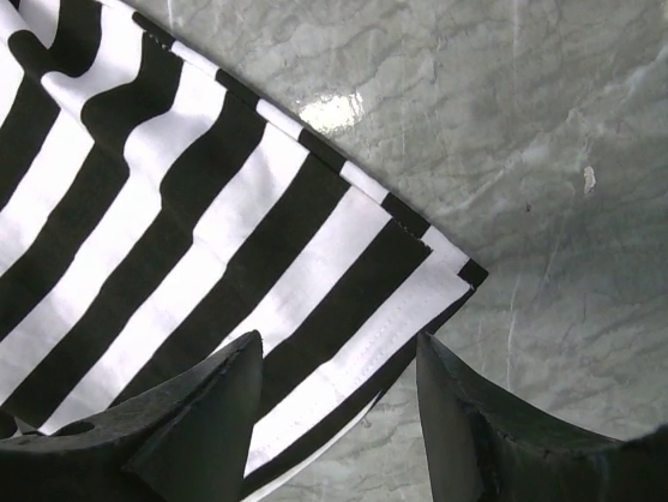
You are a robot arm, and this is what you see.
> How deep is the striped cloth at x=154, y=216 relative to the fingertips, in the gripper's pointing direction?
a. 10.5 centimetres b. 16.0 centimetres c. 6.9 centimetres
c.
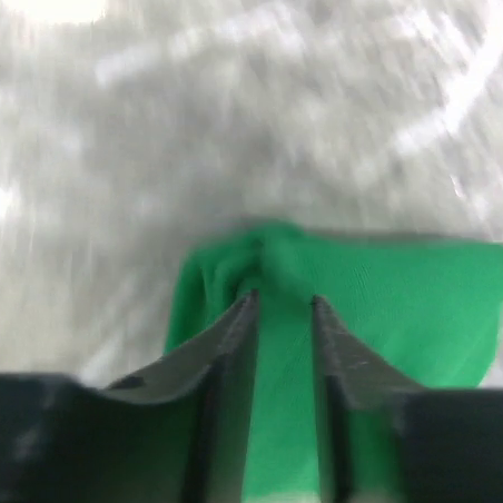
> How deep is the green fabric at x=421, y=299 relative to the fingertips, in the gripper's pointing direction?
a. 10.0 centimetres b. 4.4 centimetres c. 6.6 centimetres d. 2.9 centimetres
b.
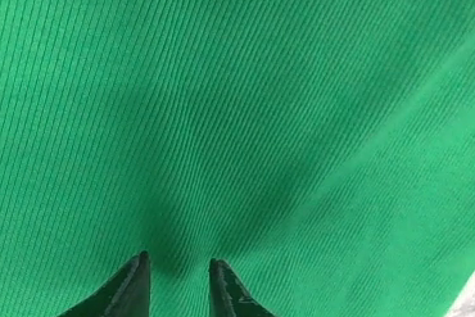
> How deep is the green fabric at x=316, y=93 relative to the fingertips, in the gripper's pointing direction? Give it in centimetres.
2.9 centimetres
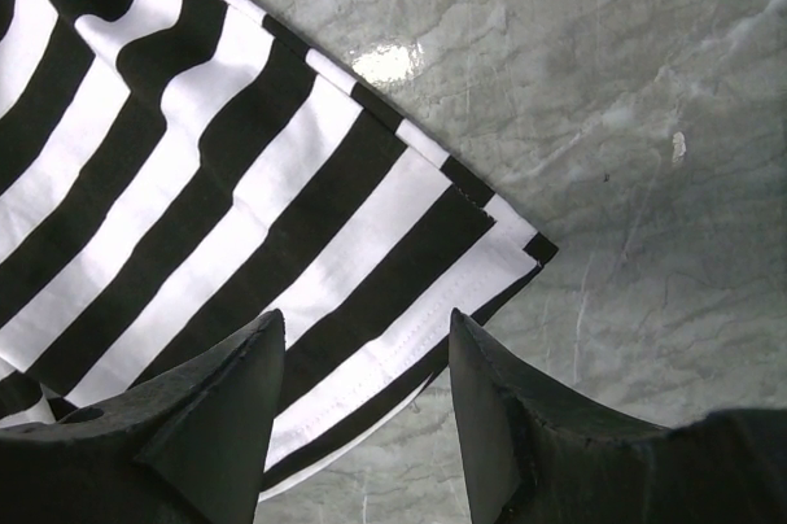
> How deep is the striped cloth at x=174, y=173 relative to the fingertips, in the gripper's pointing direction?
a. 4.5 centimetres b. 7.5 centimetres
b.
